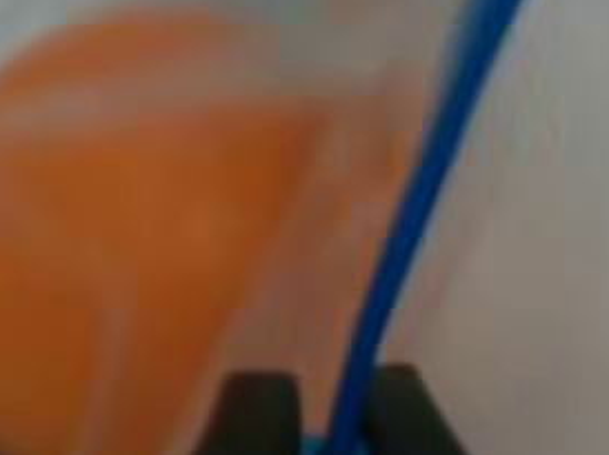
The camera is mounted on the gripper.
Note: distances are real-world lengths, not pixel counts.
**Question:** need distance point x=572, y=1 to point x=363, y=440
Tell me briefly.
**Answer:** Roughly 169 mm in a straight line.

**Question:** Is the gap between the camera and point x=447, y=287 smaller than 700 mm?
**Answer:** yes

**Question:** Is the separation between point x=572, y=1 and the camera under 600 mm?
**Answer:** yes

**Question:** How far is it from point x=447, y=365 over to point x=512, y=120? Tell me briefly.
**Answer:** Around 49 mm.

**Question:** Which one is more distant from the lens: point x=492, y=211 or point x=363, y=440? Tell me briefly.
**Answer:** I'd go with point x=492, y=211.

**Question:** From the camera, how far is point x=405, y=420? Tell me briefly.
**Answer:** 109 mm from the camera.

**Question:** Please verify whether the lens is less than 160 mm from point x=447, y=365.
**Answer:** no

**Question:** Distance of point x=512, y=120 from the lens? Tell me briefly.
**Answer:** Estimated at 265 mm.

